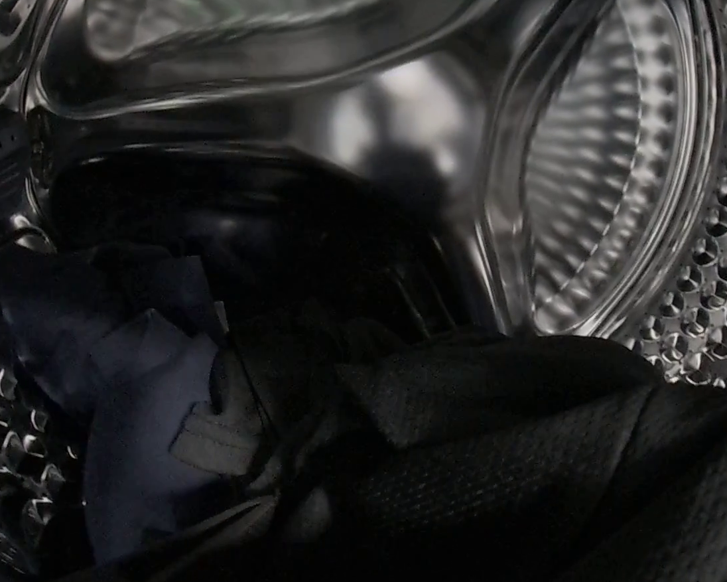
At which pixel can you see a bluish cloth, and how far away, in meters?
(138, 387), 0.122 meters

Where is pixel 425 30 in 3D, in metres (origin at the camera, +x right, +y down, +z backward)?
(0.024, -0.130, -0.147)

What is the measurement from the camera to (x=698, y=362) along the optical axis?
0.170 m

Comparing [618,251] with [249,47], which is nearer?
[249,47]

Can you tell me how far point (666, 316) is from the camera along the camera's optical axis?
199 millimetres

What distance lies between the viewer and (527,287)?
22.4 centimetres

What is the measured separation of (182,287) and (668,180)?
353 millimetres

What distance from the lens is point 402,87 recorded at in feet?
0.531

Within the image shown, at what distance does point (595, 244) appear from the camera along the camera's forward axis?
23.3cm

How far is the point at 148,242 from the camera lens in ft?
0.698

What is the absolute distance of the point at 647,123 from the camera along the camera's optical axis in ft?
0.620

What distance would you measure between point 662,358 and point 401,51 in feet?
0.896

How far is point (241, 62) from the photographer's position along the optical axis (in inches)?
6.21

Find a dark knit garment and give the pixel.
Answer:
[603, 505]

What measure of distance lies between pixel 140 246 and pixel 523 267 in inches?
9.77

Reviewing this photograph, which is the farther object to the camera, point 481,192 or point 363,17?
point 481,192

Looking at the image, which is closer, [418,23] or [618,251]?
[418,23]

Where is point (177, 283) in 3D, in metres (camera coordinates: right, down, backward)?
(-0.114, -0.006, -0.206)
